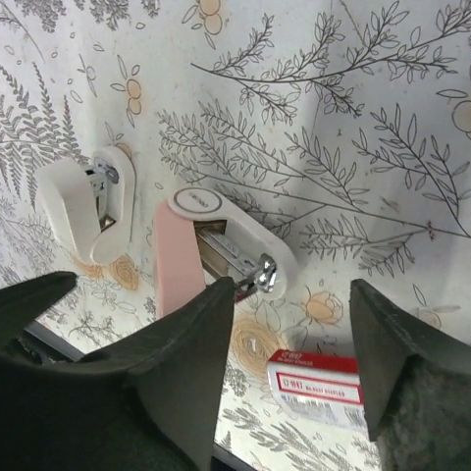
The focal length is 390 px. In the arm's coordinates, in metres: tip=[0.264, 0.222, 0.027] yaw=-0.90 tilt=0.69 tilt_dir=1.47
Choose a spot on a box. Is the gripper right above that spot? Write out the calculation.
Box: at (314, 387)
Going straight down, the gripper lands at: (318, 264)
Error right in the picture ≈ 0.009 m
Error up in the picture ≈ -0.049 m
Picture right, in the arm's axes = (cos(yaw), sin(yaw)) = (cos(-0.90), sin(-0.90)) = (0.622, -0.783)
Picture up, in the arm's axes = (-sin(yaw), cos(yaw)) = (0.783, 0.622)
Move = error right × picture right + error up × picture up = 0.009 × (0.622, -0.783) + (-0.049) × (0.783, 0.622) = (-0.033, -0.038) m
Goal = tip + move = (0.264, 0.222) + (-0.033, -0.038) = (0.231, 0.184) m
Distance to move = √((-0.033)² + (-0.038)²) = 0.050 m
Lined up (within 0.02 m)? 0.050 ≥ 0.02, so no
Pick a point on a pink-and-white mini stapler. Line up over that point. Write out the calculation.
Pink-and-white mini stapler: at (207, 240)
Going straight down, the gripper lands at: (318, 264)
Error right in the picture ≈ -0.043 m
Error up in the picture ≈ 0.011 m
Picture right, in the arm's axes = (cos(yaw), sin(yaw)) = (cos(-0.90), sin(-0.90)) = (0.622, -0.783)
Picture up, in the arm's axes = (-sin(yaw), cos(yaw)) = (0.783, 0.622)
Move = error right × picture right + error up × picture up = -0.043 × (0.622, -0.783) + 0.011 × (0.783, 0.622) = (-0.018, 0.041) m
Goal = tip + move = (0.264, 0.222) + (-0.018, 0.041) = (0.246, 0.263) m
Distance to move = √((-0.018)² + 0.041²) = 0.045 m
Already lined up (within 0.02 m)? 0.045 ≥ 0.02, so no
